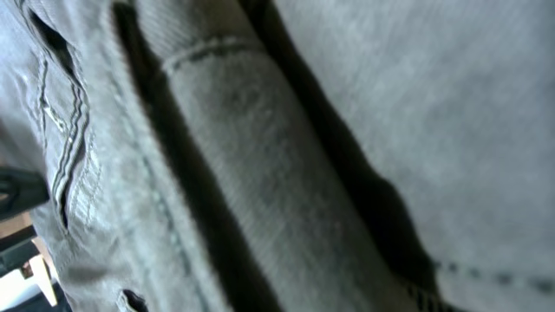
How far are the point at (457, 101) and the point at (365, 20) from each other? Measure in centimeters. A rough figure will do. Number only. 3
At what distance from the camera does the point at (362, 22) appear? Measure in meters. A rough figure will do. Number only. 0.07
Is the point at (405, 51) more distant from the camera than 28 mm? yep
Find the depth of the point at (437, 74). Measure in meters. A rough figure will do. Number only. 0.06
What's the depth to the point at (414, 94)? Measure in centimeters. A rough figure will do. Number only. 6
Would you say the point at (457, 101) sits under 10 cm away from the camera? yep
